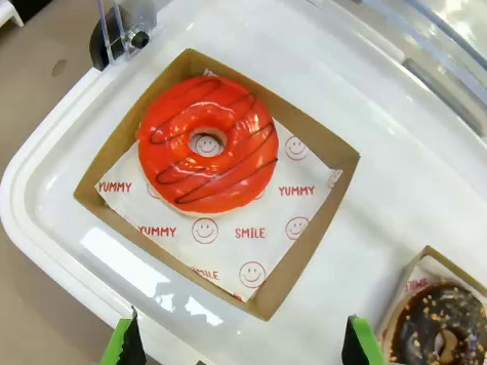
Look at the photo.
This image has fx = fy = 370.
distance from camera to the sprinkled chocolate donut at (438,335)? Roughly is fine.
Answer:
0.23 m.
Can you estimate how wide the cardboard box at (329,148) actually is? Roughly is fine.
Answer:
0.15 m.
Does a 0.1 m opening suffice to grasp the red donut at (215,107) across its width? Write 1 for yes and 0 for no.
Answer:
1
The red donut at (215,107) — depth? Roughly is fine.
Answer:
0.22 m.
